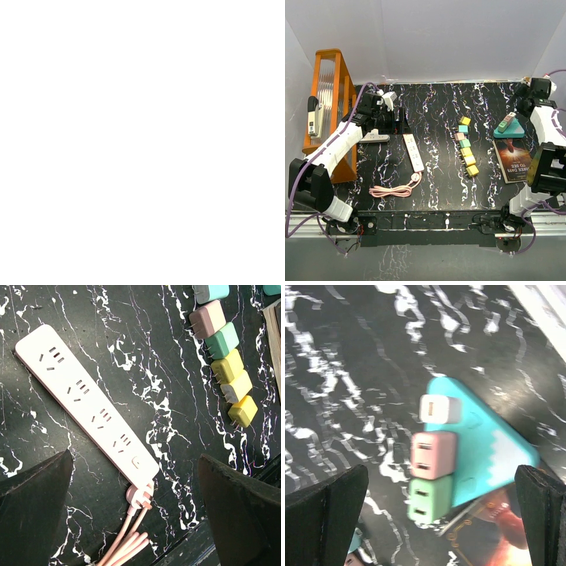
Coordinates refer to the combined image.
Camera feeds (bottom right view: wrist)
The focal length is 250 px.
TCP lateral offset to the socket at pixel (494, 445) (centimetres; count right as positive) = +4.6
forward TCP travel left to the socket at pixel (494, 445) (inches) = 2.6
